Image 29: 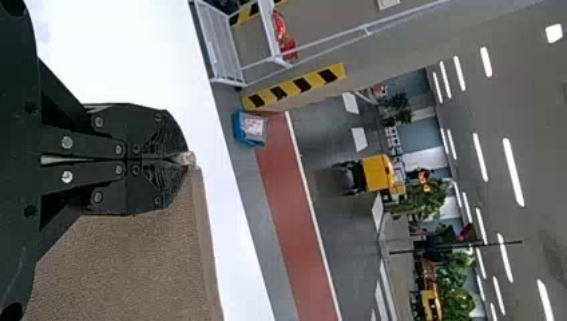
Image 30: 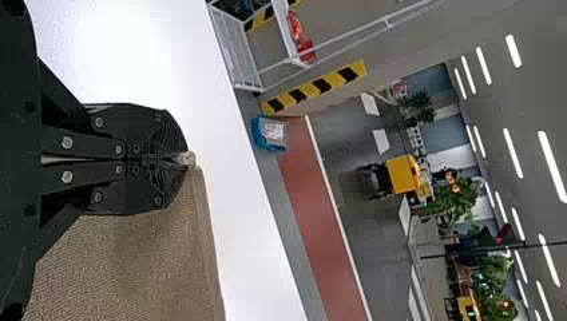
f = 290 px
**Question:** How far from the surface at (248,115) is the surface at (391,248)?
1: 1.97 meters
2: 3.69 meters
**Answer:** 2

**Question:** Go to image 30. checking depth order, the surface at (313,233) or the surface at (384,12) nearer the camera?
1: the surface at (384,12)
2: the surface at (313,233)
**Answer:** 1

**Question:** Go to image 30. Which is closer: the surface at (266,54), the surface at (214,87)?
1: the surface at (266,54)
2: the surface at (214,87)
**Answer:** 2

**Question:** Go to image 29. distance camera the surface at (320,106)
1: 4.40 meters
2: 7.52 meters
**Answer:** 1

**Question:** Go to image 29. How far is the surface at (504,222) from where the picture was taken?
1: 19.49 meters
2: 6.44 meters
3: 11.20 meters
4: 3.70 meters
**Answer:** 2

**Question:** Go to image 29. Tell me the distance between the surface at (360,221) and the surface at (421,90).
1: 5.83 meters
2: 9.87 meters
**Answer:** 2

